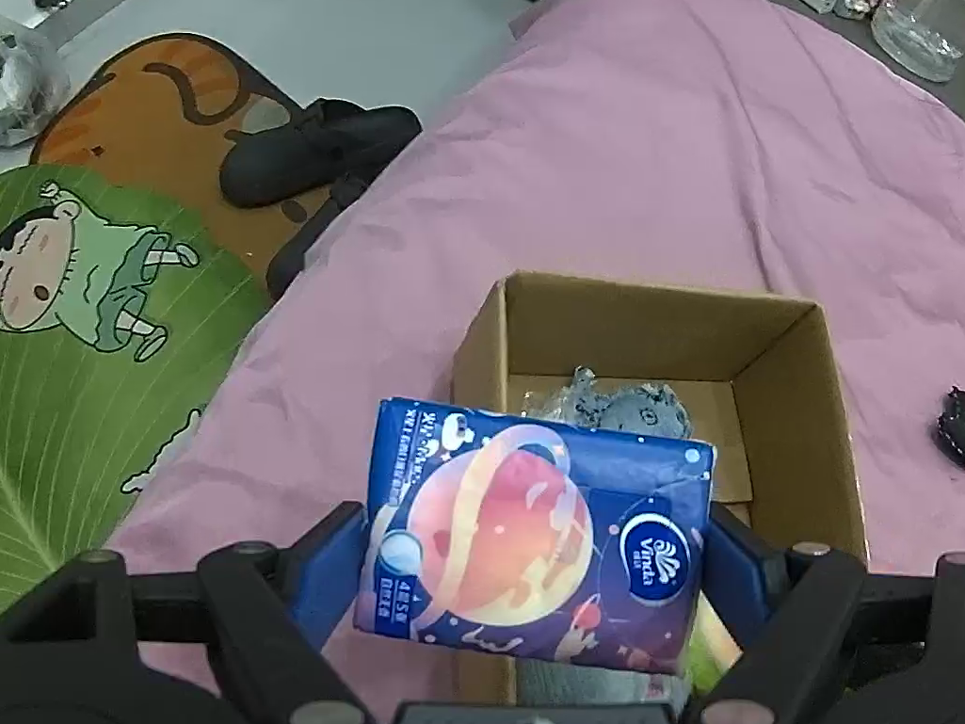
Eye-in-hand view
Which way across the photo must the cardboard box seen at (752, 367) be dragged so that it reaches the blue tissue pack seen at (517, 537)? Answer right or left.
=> Left
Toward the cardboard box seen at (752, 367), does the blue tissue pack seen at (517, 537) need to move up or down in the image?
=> Up
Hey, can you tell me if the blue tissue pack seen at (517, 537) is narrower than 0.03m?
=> No
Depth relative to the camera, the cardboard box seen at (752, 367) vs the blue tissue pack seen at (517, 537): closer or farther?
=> Farther
